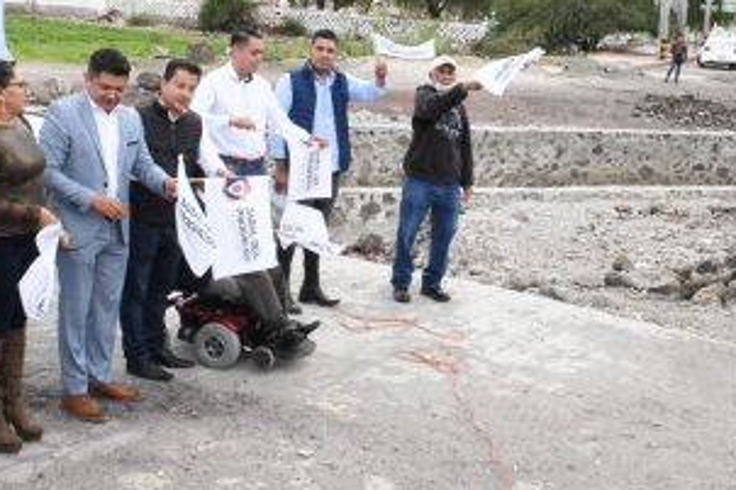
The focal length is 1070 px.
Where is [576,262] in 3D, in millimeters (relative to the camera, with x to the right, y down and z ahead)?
(2258, 184, 11552)

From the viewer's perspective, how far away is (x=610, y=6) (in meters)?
50.5

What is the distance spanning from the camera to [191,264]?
6311 millimetres

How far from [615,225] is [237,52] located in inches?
299

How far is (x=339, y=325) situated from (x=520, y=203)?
22.3ft

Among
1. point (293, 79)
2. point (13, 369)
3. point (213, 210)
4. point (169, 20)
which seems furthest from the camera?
point (169, 20)

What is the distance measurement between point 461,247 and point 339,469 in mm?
6601

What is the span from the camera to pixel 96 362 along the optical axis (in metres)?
6.05

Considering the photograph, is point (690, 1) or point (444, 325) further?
point (690, 1)

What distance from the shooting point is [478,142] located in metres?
16.0

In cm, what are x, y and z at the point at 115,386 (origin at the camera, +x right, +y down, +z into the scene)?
(-144, 81, 613)

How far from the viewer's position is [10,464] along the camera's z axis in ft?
17.2

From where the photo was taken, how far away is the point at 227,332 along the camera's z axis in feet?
22.3

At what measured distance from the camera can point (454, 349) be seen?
7.56 meters

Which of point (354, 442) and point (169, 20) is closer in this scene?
point (354, 442)

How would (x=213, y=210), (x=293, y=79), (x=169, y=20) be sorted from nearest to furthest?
(x=213, y=210) → (x=293, y=79) → (x=169, y=20)

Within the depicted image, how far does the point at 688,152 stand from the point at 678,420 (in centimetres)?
1212

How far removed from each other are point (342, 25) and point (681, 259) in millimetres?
47518

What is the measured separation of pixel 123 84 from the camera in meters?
5.70

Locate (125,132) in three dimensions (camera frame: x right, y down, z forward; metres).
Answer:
(-1.33, -0.62, 5.90)

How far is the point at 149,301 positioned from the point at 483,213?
746 cm

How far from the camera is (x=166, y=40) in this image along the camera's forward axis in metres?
42.8

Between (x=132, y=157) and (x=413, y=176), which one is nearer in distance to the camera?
(x=132, y=157)
